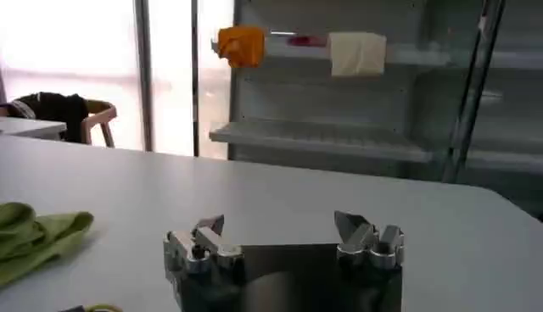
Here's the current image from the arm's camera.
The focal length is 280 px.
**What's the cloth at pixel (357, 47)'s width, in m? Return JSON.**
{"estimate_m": 0.195}

